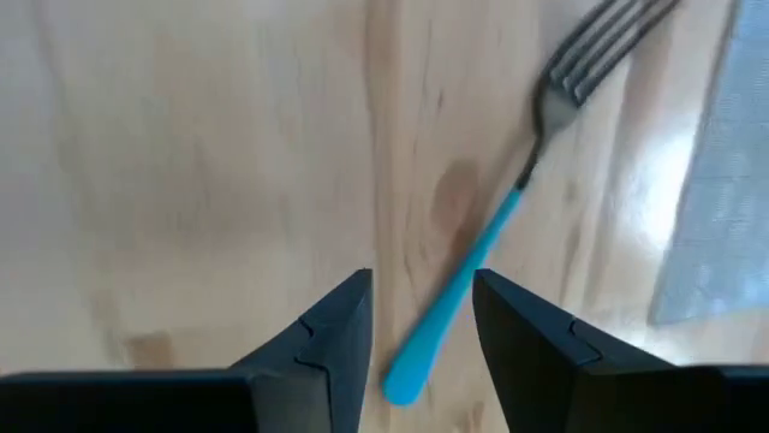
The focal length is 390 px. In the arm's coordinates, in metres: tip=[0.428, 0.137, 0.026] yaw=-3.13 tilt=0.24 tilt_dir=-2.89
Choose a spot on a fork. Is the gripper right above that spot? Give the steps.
Fork: pixel (482, 251)
Going straight down, the gripper lands at: (401, 244)
Gap right in the image ≈ 0.030 m
Gap up in the image ≈ -0.004 m
Image right, in the arm's axes = (cos(yaw), sin(yaw)) = (cos(-3.13), sin(-3.13)) = (-1.000, -0.012)
Image up, in the arm's axes = (-sin(yaw), cos(yaw)) = (0.012, -1.000)
Move = gap right × image right + gap up × image up = 0.030 × (-1.000, -0.012) + (-0.004) × (0.012, -1.000) = (-0.030, 0.004) m
Target = tip + move = (0.428, 0.137) + (-0.030, 0.004) = (0.398, 0.141) m
Length of the move = √((-0.030)² + 0.004²) = 0.030 m
Lined up (within 0.02 m)? 0.030 ≥ 0.02, so no
